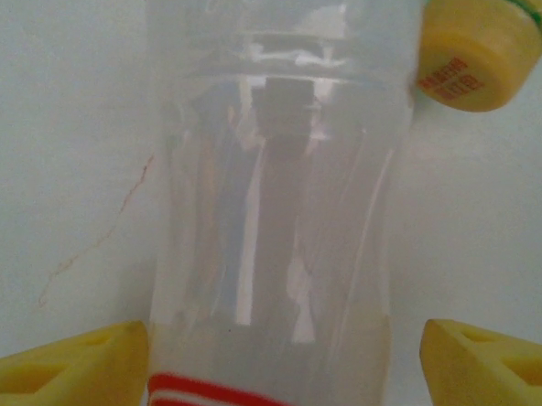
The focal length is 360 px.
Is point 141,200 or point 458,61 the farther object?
point 141,200

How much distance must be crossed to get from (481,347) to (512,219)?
2.58 inches

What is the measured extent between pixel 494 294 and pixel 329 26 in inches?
4.01

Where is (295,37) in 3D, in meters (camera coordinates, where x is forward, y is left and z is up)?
(0.100, -0.007, 0.046)

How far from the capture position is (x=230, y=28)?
0.10 metres

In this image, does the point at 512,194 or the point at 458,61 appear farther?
the point at 512,194

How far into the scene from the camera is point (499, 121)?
0.389ft

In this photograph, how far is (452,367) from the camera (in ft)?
0.25

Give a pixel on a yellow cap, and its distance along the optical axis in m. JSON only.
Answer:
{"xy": [475, 50], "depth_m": 0.079}

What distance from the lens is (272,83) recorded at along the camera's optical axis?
0.10m

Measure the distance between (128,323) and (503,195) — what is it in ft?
0.40

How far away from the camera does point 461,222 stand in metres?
0.12

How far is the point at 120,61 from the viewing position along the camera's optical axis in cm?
11.0

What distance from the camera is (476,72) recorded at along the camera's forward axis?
0.271 feet

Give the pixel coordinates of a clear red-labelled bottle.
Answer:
(274,216)

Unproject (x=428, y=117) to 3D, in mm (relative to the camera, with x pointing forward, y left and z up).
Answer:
(117, -51, 28)

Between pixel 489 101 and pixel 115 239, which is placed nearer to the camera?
pixel 489 101

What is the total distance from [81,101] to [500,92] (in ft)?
0.38

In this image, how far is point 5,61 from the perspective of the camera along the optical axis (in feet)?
0.35
